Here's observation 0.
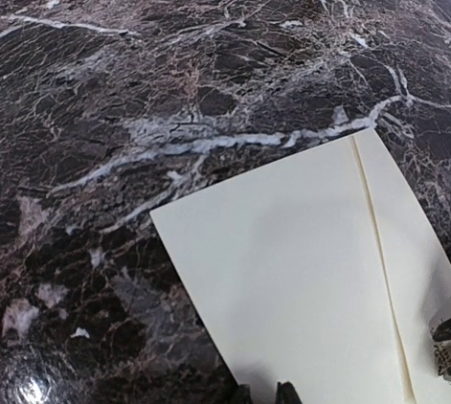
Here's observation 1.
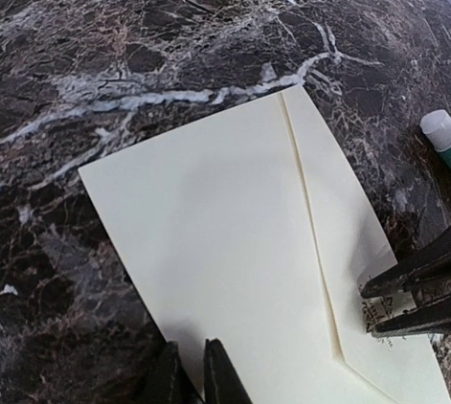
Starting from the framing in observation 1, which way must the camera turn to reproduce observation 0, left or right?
left
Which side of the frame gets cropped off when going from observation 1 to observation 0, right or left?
right
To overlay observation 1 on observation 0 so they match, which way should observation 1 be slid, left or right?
right
